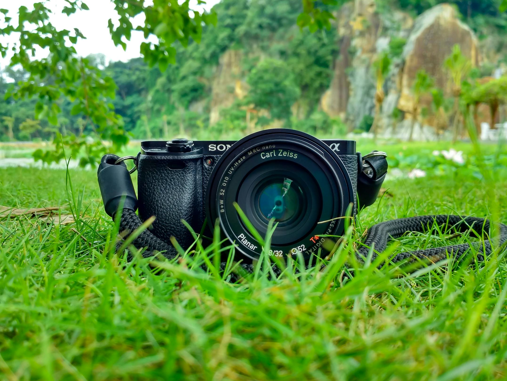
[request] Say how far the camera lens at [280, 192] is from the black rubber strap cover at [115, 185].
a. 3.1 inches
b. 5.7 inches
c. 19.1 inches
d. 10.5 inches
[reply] a.
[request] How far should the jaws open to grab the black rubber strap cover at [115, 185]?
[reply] 0.6 inches
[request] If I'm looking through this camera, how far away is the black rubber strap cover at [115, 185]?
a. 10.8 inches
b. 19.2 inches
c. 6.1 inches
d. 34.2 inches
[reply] a.
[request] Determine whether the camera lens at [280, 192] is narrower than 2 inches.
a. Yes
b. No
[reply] b.
